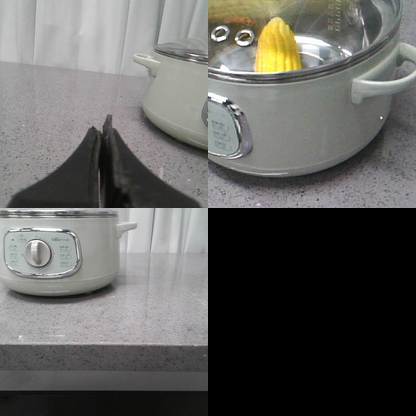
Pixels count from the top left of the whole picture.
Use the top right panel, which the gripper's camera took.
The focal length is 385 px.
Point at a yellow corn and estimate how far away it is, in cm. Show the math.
Pixel: (276, 47)
Edges: (257, 44), (297, 44)
Apparent size = 297 - 257 = 40 px
Physical size ≈ 4.4 cm
Depth = focal length × physical size / apparent size = 385 × 4.4 / 40 = 42.4 cm
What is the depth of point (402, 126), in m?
0.452
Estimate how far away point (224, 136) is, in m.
0.338
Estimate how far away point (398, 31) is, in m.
0.346
